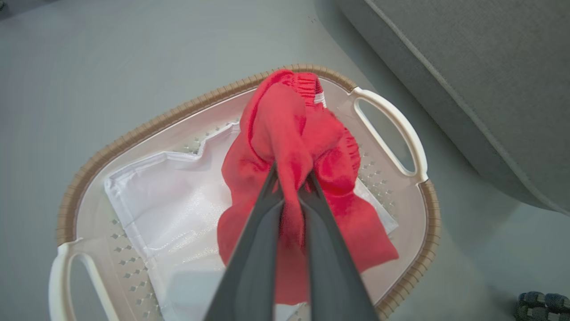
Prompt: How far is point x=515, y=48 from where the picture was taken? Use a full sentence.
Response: Seen from the camera, point x=515, y=48 lies at a depth of 210 millimetres.

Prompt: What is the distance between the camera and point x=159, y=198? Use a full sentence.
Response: From the lens, point x=159, y=198 is about 222 millimetres away.

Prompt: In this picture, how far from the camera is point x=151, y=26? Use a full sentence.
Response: Point x=151, y=26 sits 386 millimetres from the camera.

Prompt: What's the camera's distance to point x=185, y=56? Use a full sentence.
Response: The camera sees point x=185, y=56 at a depth of 375 millimetres.

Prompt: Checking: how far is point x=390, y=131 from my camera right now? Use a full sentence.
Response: The distance from the camera to point x=390, y=131 is 389 millimetres.

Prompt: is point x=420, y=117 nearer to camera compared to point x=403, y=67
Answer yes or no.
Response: No.

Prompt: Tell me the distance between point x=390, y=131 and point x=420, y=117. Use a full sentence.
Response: Taking depth into account, point x=390, y=131 and point x=420, y=117 are 74 millimetres apart.

